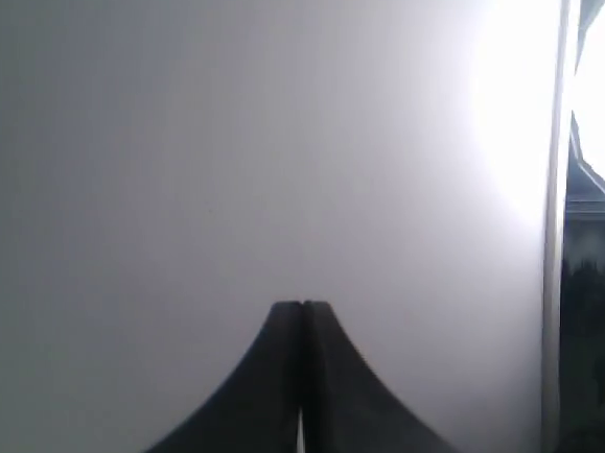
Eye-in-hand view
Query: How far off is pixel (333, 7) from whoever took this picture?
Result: 63.3cm.
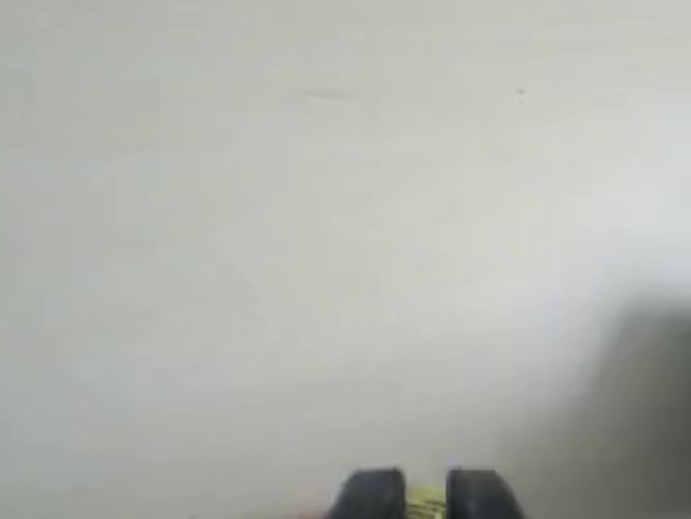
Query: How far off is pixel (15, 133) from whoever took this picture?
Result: 40.1cm.
